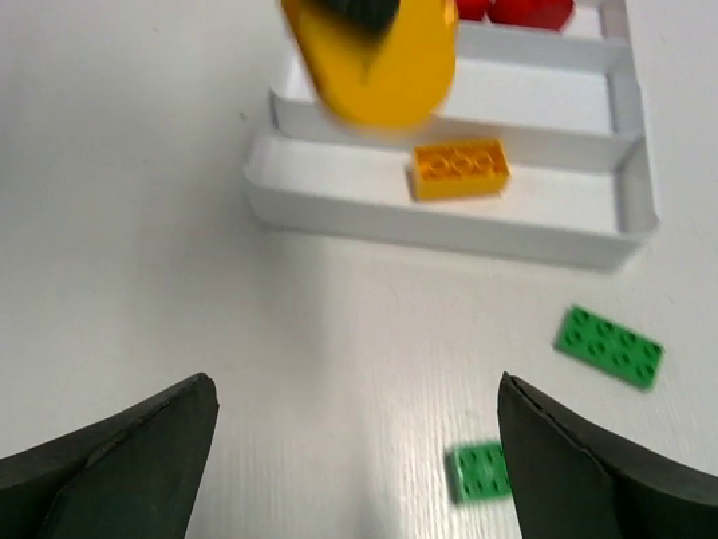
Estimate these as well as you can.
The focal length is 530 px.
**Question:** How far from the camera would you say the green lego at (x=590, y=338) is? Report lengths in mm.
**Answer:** 334 mm.

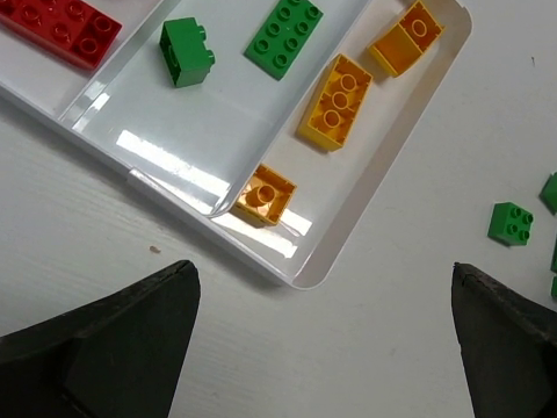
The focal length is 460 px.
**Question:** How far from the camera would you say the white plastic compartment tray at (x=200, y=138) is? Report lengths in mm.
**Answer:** 307 mm.

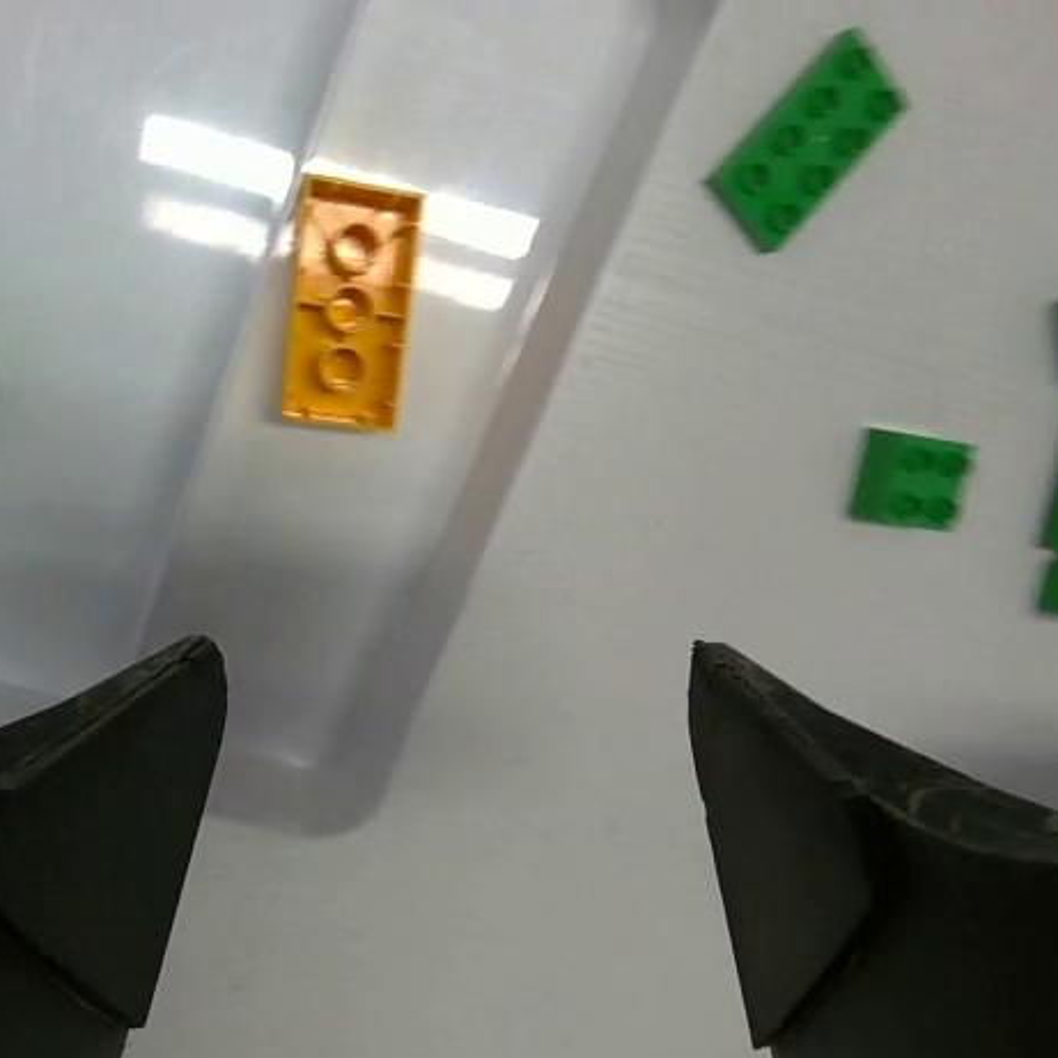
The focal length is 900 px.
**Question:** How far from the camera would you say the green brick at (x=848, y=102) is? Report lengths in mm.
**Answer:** 282 mm.

